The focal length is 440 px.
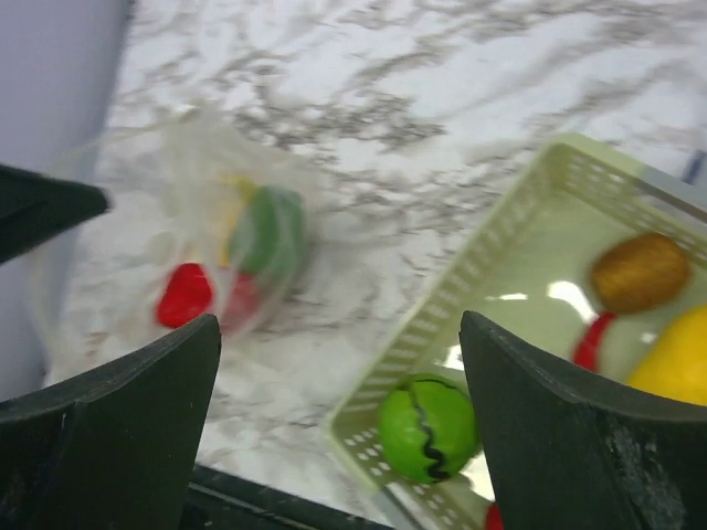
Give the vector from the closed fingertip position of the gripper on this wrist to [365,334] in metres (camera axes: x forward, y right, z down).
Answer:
(0.280, 0.015, 0.046)

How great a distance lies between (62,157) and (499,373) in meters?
0.78

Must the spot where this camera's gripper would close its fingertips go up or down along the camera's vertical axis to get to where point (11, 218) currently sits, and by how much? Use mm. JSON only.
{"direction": "up", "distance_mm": 49}

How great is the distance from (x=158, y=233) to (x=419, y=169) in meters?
0.36

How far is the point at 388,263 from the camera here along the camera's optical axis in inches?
17.08

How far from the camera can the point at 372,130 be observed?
47.2 centimetres

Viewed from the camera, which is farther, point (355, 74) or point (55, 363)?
point (55, 363)

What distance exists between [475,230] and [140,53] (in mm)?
647

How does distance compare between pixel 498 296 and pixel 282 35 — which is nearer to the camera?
pixel 498 296

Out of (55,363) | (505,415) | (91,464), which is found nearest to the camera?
(91,464)

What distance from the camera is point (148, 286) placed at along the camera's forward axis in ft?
1.88

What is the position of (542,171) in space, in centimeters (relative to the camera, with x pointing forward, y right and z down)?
(33.2, 14.3, -7.4)

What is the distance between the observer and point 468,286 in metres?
0.37

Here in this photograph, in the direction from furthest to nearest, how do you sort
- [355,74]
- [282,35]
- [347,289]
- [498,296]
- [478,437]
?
[282,35], [355,74], [347,289], [498,296], [478,437]

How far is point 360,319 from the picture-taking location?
1.424 ft

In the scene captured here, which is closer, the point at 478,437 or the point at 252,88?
the point at 478,437

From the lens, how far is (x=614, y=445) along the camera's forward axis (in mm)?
61

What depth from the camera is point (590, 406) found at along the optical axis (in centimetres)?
6.9

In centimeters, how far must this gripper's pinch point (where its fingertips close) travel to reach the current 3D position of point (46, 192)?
23.4

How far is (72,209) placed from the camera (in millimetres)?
281

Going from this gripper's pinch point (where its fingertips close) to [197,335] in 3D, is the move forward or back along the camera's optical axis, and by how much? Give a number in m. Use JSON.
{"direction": "back", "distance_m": 0.022}

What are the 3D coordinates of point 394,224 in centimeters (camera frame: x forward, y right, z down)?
(43.9, 3.9, -4.3)

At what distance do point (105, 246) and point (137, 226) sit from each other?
67 mm

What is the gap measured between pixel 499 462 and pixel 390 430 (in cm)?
22.3

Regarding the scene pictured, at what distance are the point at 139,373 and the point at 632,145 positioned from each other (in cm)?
40.7

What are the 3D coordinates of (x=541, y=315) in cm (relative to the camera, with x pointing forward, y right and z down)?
(36.3, 15.6, 4.0)

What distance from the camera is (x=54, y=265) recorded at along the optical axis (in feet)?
2.20
